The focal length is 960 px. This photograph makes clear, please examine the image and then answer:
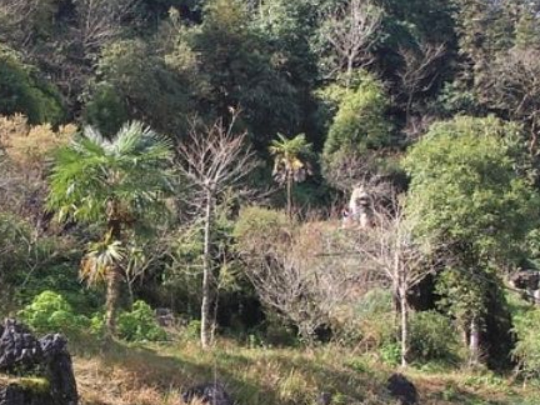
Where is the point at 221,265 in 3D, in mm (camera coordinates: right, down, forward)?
(-1059, 1378, 20748)

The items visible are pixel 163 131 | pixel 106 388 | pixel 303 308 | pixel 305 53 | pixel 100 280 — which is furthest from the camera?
pixel 305 53

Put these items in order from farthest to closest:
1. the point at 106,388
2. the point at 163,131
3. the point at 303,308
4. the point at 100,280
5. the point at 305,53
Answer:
the point at 305,53
the point at 163,131
the point at 303,308
the point at 100,280
the point at 106,388

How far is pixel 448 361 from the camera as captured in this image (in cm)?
2159

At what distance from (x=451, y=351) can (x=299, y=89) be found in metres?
15.4

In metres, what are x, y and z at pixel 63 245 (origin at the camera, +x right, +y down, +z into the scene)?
(-4.22, 0.87, 19.17)

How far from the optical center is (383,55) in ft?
123

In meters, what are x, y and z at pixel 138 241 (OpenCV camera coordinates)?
(-2.32, 0.69, 16.68)

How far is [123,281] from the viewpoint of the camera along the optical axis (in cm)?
1857

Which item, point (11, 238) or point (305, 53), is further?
point (305, 53)

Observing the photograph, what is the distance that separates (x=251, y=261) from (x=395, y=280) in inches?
123

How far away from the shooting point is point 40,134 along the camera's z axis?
69.0ft

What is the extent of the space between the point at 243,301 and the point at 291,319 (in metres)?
1.31

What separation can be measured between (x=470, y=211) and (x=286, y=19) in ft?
52.8

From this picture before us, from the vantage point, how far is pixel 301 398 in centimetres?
1508

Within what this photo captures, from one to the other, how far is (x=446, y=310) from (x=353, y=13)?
1570 centimetres

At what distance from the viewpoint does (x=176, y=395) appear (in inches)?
510

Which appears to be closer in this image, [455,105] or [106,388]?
[106,388]

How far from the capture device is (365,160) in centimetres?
3135

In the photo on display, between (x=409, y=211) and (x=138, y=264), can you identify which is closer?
(x=138, y=264)

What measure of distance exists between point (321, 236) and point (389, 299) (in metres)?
2.44

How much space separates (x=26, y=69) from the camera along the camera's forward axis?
2558cm

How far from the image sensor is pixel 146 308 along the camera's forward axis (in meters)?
17.9
